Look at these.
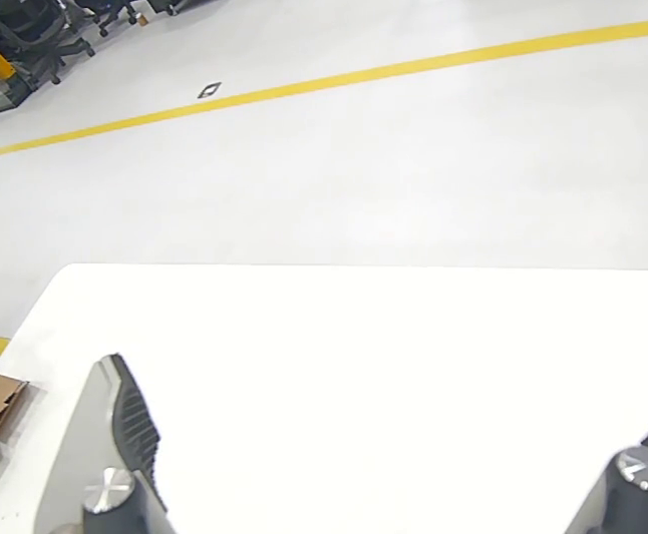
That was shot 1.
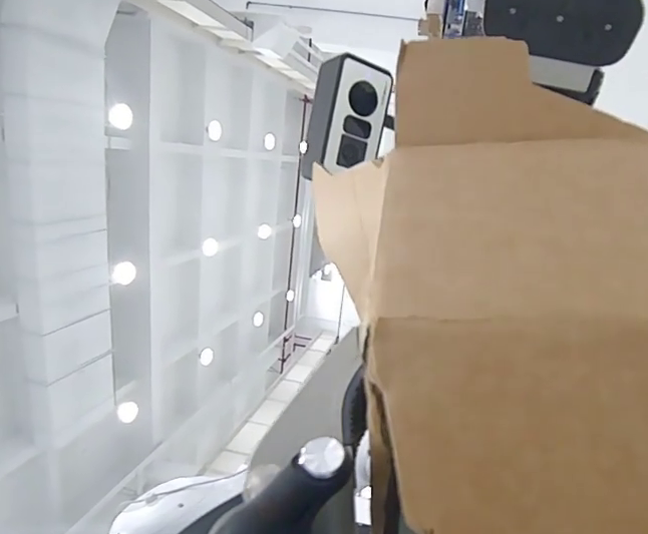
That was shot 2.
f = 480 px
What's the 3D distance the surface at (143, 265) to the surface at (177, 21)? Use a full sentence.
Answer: The surface at (143, 265) and the surface at (177, 21) are 2.73 m apart.
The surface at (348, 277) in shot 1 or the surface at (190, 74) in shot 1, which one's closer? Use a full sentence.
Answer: Weighing the surface at (190, 74) in shot 1 against the surface at (348, 277) in shot 1 for camera distance, the nearer is the surface at (348, 277) in shot 1.
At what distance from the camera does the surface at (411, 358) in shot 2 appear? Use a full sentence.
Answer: The camera sees the surface at (411, 358) in shot 2 at a depth of 0.06 m.
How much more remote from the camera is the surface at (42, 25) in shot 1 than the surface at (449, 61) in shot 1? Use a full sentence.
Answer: The front-to-back separation from the surface at (449, 61) in shot 1 back to the surface at (42, 25) in shot 1 is 1.80 m.
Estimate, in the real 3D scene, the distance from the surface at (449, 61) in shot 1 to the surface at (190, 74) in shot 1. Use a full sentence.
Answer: Between the surface at (449, 61) in shot 1 and the surface at (190, 74) in shot 1, the distance is 1.61 m.
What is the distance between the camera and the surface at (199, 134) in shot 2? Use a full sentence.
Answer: Measured from the camera, the surface at (199, 134) in shot 2 is 6.43 m away.
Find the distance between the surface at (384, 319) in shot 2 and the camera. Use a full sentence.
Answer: The scene depth at the surface at (384, 319) in shot 2 is 0.07 m.
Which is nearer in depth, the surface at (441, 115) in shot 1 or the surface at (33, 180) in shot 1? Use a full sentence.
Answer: Of the surface at (33, 180) in shot 1 and the surface at (441, 115) in shot 1, the one nearer the lens is the surface at (441, 115) in shot 1.
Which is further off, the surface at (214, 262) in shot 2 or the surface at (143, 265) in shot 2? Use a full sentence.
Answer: Looking at the surface at (214, 262) in shot 2 and the surface at (143, 265) in shot 2, the one further back is the surface at (214, 262) in shot 2.
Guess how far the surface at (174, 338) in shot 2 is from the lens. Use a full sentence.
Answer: The surface at (174, 338) in shot 2 lies at roughly 6.18 m from the camera.
